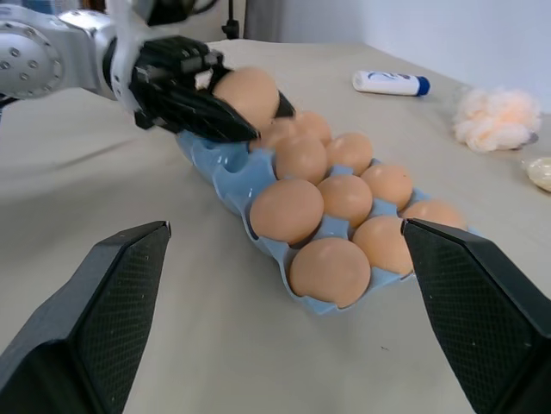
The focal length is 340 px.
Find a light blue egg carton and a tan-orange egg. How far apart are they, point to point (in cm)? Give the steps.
Light blue egg carton: pixel (239, 174), depth ≈ 23.6 cm
Tan-orange egg: pixel (347, 194), depth ≈ 22.7 cm
Gap across the image ≈ 7.4 cm
Depth gap = 23.6 − 22.7 = 0.9 cm
Straight-line distance = √(gap across the image² + depth gap²) = √(7.4² + 0.9²) = 7.5 cm
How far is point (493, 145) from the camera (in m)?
0.433
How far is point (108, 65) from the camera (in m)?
0.253
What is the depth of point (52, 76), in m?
0.255
